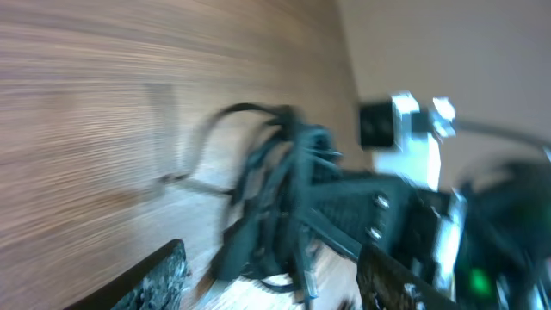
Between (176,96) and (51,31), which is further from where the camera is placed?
(176,96)

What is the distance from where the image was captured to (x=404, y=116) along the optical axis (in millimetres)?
205

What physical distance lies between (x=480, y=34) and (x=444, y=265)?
2.411 feet

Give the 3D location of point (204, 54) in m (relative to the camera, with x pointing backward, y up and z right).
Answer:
(-0.356, 0.130, -0.092)

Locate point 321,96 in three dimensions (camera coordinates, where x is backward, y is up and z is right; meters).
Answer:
(-0.629, 0.135, 0.102)

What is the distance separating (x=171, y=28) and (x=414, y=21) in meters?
0.679

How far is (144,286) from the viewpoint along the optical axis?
6.5 centimetres

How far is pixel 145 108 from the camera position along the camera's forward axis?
0.279m

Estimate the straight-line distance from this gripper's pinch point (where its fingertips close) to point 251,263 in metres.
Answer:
0.075

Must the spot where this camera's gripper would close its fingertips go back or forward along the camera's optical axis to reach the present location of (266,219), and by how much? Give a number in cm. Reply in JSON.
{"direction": "forward", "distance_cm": 6.7}

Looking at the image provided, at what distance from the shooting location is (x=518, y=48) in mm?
638

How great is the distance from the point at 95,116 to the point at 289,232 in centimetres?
19.8

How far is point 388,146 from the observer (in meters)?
0.214

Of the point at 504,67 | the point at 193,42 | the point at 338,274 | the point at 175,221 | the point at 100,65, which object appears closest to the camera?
the point at 100,65

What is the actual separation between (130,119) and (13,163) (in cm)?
9.4

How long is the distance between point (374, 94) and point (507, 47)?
0.318 meters

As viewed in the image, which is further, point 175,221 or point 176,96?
point 176,96

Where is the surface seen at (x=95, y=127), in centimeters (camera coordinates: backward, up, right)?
(-23.9, 2.4, -15.5)

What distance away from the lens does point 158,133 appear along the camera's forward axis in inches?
11.32

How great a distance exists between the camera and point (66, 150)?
0.718ft

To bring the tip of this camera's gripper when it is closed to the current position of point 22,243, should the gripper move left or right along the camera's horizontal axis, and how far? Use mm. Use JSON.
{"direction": "left", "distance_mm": 173}

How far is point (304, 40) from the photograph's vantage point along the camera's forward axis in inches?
23.68

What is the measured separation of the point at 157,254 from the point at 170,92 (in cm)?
26.1

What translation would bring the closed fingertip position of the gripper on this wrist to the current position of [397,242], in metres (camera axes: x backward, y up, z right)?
(-0.086, -0.023, 0.080)

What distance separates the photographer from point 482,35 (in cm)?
66.9

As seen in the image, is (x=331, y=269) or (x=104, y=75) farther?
(x=331, y=269)

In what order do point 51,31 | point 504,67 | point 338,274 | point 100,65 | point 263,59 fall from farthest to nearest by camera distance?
point 504,67, point 338,274, point 263,59, point 100,65, point 51,31
